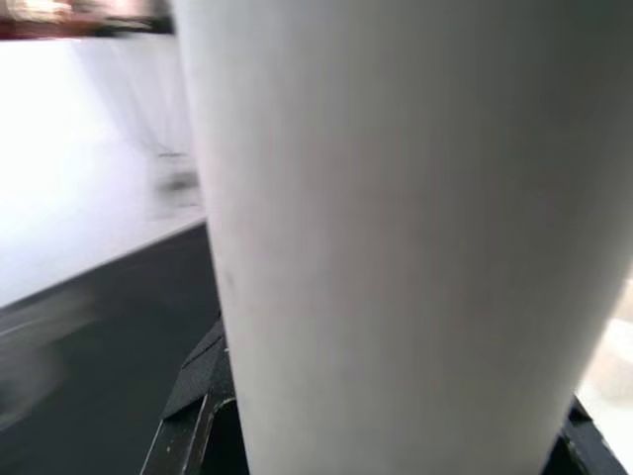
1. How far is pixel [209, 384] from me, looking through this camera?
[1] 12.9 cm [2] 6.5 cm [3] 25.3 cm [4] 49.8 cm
2
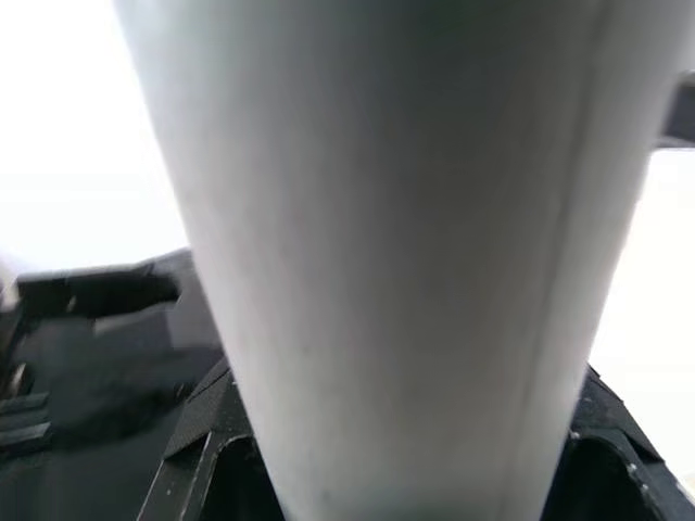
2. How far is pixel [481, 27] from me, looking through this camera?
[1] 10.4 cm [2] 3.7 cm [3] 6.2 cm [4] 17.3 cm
2
